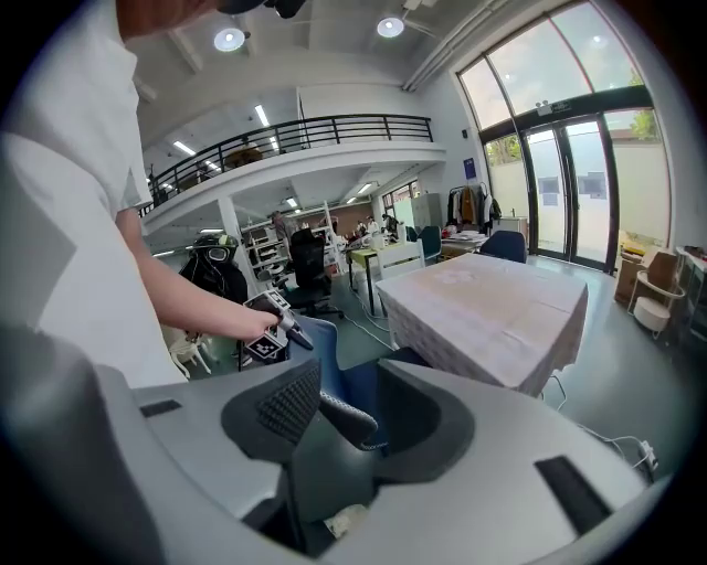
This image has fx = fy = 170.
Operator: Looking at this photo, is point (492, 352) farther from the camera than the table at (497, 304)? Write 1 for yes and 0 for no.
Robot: 0
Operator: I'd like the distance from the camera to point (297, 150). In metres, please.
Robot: 2.73
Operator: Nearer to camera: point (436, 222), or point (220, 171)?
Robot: point (220, 171)
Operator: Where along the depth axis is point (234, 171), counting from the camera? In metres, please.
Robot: 2.55
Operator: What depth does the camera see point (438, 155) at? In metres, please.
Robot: 3.32
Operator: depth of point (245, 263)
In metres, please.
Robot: 3.10
